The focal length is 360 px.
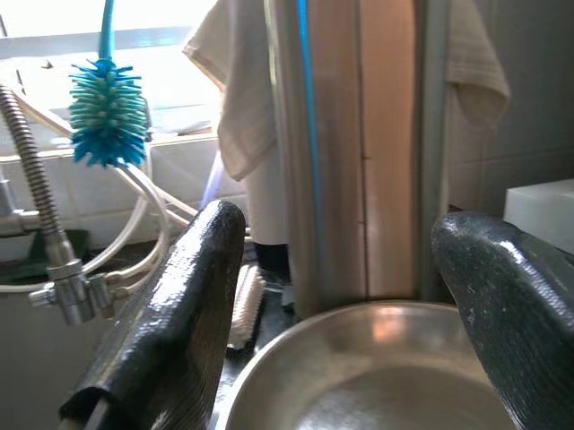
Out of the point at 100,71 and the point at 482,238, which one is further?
the point at 100,71

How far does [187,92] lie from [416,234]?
1.175ft

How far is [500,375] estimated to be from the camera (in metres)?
0.071

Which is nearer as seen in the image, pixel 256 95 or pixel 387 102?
pixel 387 102

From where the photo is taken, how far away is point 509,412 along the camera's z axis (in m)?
0.070

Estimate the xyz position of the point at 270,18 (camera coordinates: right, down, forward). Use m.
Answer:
(-0.012, -0.114, 0.215)

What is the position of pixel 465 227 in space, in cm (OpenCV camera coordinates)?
(4.1, 0.5, 8.3)

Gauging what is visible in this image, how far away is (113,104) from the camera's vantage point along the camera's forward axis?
285 millimetres

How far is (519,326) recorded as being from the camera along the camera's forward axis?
64 mm

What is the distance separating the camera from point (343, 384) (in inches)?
8.37

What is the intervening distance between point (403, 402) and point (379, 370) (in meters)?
0.022

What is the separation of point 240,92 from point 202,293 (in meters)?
0.262

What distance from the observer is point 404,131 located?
21.7cm

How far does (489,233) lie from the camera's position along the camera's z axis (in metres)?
0.076

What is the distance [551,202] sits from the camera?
40.5cm

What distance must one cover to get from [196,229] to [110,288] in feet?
0.887

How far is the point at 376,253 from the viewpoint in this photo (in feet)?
0.789

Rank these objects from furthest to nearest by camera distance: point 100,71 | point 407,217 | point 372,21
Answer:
point 100,71, point 407,217, point 372,21

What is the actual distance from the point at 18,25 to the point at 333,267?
43.3 centimetres

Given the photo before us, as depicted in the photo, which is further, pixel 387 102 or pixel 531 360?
pixel 387 102

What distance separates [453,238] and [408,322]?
15.9 cm

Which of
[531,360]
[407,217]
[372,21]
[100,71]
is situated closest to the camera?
[531,360]

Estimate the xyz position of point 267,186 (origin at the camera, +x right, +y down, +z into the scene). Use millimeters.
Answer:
(-20, -19, 333)
